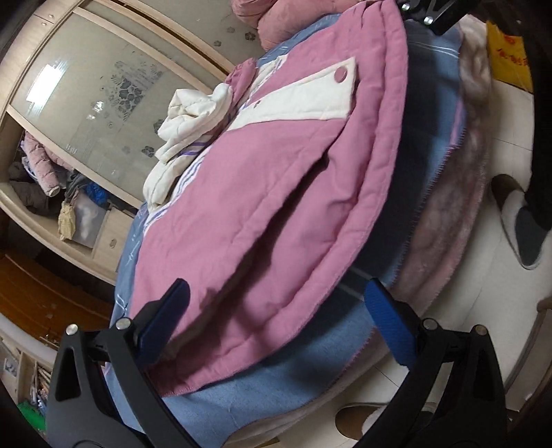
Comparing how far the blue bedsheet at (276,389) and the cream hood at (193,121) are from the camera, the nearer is the blue bedsheet.
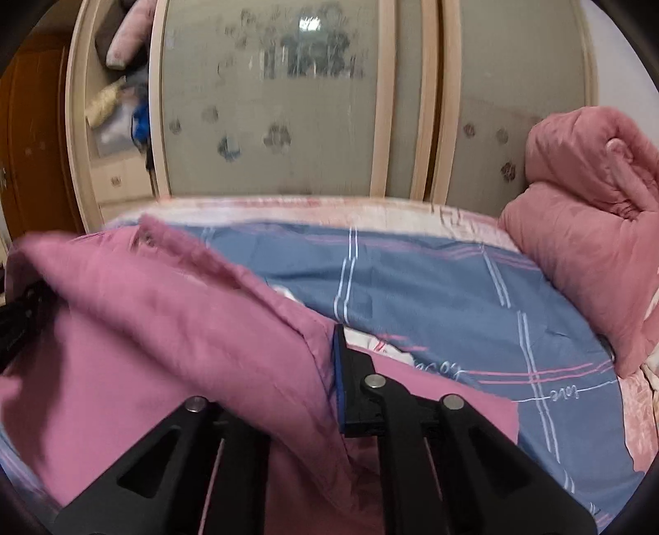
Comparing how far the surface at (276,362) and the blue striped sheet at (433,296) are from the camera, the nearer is the surface at (276,362).
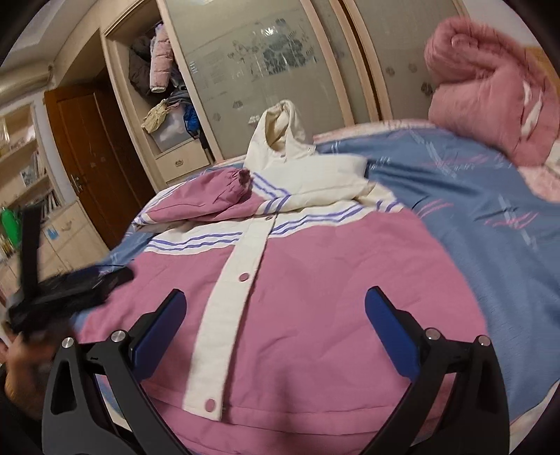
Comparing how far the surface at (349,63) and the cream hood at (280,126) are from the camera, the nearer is the cream hood at (280,126).
